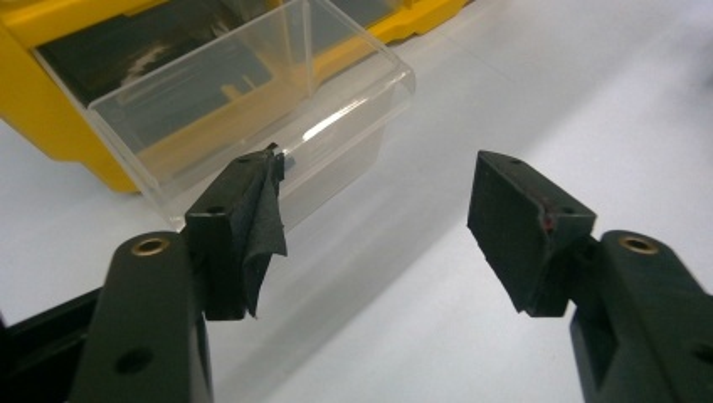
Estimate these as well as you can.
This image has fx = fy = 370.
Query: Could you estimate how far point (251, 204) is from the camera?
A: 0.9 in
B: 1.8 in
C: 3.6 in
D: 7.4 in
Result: C: 3.6 in
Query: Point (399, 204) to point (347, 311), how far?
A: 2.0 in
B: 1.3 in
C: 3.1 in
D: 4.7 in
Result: C: 3.1 in
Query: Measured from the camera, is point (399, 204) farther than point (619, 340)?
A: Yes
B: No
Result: A: Yes
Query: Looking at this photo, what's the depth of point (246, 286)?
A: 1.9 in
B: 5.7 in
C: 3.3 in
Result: C: 3.3 in
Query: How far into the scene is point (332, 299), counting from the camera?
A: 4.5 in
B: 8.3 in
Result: B: 8.3 in
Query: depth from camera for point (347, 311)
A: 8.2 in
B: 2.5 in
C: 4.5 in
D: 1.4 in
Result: A: 8.2 in
